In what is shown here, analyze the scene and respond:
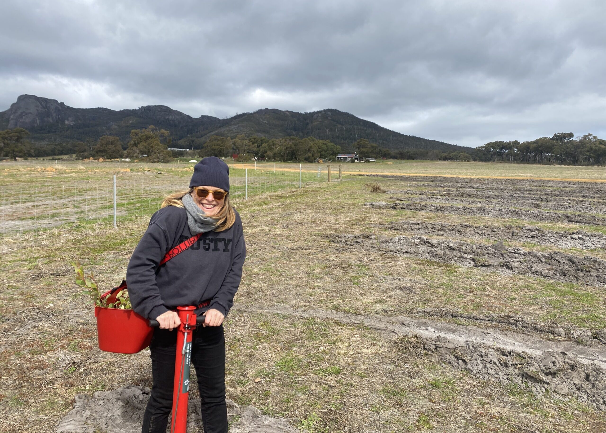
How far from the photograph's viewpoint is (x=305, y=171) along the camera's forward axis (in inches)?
1674

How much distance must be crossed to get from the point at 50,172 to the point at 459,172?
46152 millimetres

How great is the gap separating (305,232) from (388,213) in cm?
412

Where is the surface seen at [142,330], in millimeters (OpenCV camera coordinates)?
(-821, 586, 1824)

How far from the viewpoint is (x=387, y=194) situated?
57.7 ft

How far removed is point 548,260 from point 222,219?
6.52m

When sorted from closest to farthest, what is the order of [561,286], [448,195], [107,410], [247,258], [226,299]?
[226,299] < [107,410] < [561,286] < [247,258] < [448,195]

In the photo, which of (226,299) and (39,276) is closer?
(226,299)

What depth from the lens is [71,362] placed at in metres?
3.15

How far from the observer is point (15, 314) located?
13.2 feet

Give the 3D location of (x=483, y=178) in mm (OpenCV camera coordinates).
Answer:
(17802, -3794, 35156)

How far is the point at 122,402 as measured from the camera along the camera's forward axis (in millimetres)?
2555

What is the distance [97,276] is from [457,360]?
5016 mm

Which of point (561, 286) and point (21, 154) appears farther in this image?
point (21, 154)

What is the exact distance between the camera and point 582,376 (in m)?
2.96

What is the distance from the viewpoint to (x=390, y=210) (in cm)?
1239

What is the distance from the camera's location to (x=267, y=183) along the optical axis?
2338 centimetres

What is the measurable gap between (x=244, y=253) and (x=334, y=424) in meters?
1.39

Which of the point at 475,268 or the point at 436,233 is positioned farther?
the point at 436,233

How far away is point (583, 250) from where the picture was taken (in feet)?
24.1

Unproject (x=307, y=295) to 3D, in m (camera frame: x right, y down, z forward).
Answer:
(0.07, 1.07, 4.82)

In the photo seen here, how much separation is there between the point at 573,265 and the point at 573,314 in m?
2.24

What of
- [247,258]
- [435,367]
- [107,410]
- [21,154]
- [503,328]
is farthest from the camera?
[21,154]
